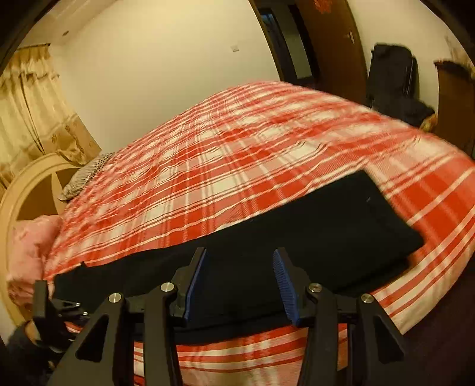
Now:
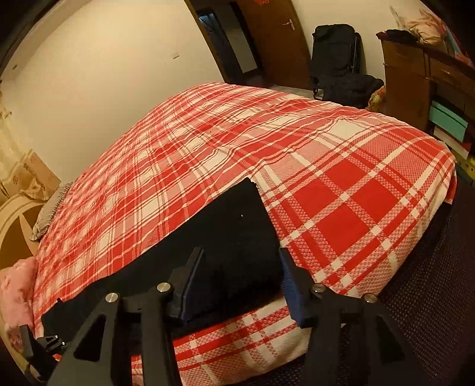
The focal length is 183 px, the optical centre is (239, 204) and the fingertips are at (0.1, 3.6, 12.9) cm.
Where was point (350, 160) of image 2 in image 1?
[437, 173]
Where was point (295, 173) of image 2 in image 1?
[397, 174]
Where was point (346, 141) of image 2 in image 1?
[430, 157]
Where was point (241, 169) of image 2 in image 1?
[341, 163]
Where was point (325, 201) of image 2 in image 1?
[426, 200]
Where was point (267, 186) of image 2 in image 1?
[378, 180]
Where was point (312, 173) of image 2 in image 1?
[411, 177]
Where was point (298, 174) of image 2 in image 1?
[400, 175]
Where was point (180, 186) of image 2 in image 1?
[262, 168]
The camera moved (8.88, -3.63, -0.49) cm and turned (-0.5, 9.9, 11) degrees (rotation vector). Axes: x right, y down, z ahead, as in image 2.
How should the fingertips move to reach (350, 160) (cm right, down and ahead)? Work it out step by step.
Same point in image 1: (437, 173)
Lens distortion: too large to triangulate
Depth ~ 15.6 cm
Right of the camera ~ 11.2 cm
Down from the camera ~ -4.5 cm
Offset = (right, down, depth) - fingertips = (11.2, -4.5, 15.6) - (0.1, 3.6, 12.9) = (11.1, -8.1, 2.7) cm
If I closed now, would that point be between the fingertips? no
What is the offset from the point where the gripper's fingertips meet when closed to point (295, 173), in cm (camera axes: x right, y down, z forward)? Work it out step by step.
Same point in image 1: (397, 174)
Lens distortion: too large to triangulate
Depth ~ 18.5 cm
Right of the camera ~ 5.9 cm
Down from the camera ~ -3.2 cm
Offset = (right, down, depth) - fingertips = (5.9, -3.2, 18.5) - (0.1, 3.6, 12.9) = (5.8, -6.8, 5.6) cm
If I closed now, would that point be between the fingertips? no
